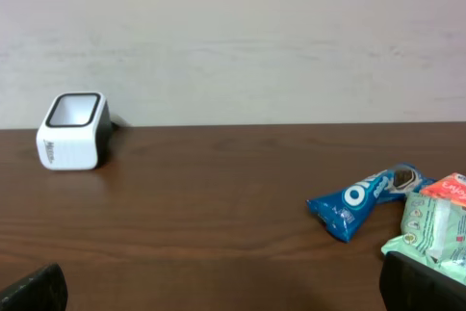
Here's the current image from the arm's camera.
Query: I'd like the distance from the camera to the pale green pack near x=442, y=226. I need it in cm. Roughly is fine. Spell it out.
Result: thirty centimetres
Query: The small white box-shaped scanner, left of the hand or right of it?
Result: left
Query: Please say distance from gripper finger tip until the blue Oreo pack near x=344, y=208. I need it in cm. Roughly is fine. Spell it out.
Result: twenty-eight centimetres
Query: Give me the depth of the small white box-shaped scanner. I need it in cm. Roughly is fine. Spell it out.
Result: forty-five centimetres
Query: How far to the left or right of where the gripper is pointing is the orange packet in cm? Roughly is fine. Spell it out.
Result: twenty-eight centimetres to the right
